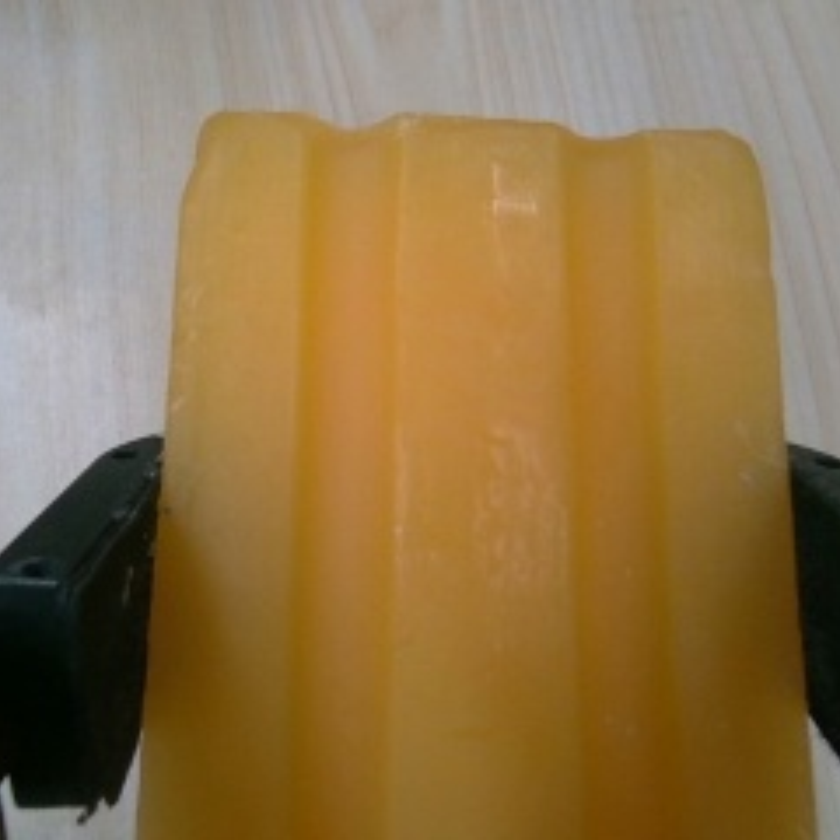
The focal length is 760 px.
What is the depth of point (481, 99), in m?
0.230
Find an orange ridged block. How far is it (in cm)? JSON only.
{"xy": [477, 631], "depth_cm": 7.5}
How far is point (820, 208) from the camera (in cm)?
23.2
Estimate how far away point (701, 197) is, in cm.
8.6
